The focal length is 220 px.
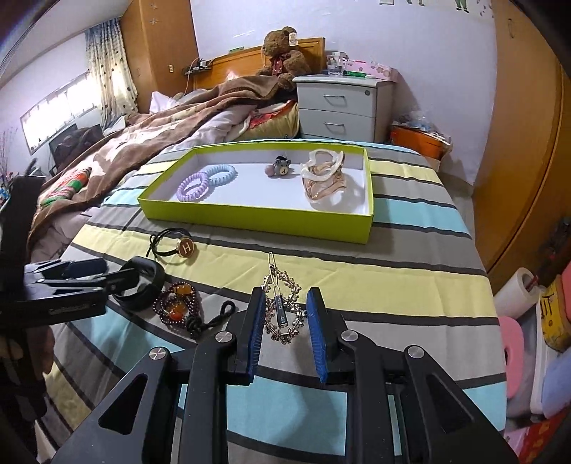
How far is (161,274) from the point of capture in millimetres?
175

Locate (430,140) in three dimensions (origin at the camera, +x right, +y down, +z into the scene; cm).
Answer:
(74.4, -50.5, 84.7)

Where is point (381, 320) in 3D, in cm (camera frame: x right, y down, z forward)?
(7.0, 5.8, 13.9)

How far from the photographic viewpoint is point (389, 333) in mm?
131

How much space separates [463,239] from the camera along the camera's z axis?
0.178 meters

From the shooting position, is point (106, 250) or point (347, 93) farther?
point (347, 93)

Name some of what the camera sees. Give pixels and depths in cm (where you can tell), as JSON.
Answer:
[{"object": "tray", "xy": [250, 214], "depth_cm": 19.9}, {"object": "bear clip", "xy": [280, 166], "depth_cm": 27.1}, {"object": "gold hair clip", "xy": [282, 303], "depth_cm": 12.6}, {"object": "wooden wardrobe", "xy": [521, 125]}]

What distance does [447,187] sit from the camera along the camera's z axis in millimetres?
1066

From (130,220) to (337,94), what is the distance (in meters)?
0.923

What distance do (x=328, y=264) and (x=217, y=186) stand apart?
0.187 metres

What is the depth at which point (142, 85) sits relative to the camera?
1.532 metres

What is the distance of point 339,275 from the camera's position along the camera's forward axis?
6.75 inches

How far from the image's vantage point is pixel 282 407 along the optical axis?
10.6 cm

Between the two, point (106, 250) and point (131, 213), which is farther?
point (131, 213)

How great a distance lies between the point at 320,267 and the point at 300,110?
1.012 meters

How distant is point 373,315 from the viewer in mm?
143

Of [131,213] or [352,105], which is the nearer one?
[131,213]

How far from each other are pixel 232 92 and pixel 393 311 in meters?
1.141
